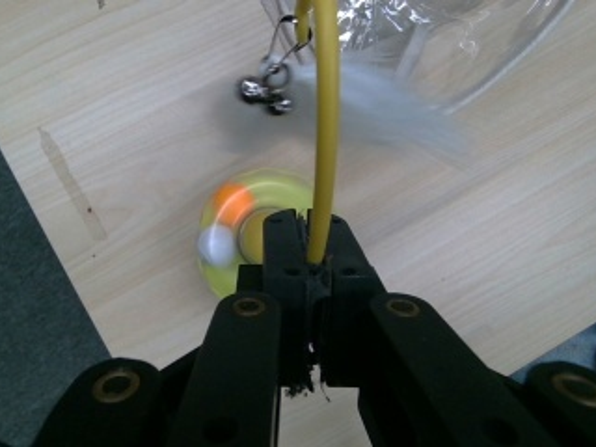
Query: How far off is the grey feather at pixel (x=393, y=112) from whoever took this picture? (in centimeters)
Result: 30.4 cm
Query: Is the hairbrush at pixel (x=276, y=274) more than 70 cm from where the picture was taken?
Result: I can't spot any hairbrush.
